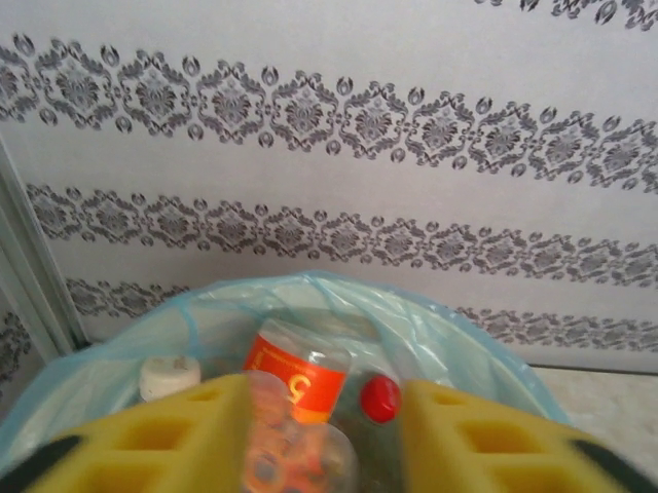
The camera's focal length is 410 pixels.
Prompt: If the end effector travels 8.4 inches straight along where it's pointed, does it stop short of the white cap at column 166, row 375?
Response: No

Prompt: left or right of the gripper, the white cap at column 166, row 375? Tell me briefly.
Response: Should be left.

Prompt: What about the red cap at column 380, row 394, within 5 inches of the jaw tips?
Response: No

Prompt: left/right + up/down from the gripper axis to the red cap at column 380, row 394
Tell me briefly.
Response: Go 1.6 inches right and 5.7 inches down.

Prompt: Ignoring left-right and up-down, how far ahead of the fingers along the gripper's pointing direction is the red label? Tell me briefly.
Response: That'd be 3.9 inches.

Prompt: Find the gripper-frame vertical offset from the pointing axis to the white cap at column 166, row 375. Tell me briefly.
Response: Move 3.7 inches down.

